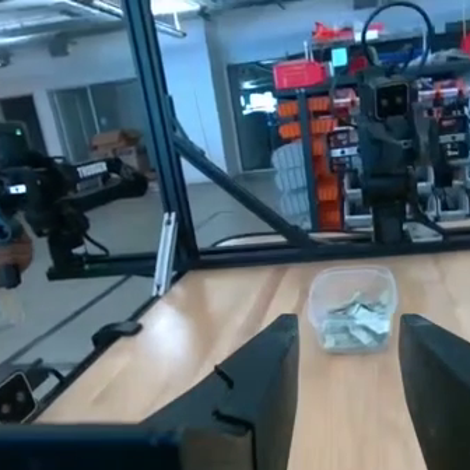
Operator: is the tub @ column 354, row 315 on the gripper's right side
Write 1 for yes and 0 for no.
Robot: 1
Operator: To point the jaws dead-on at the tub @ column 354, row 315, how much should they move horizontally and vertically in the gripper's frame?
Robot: right: 4.4 cm, down: 17.6 cm
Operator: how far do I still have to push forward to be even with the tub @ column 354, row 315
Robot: 33.7 cm
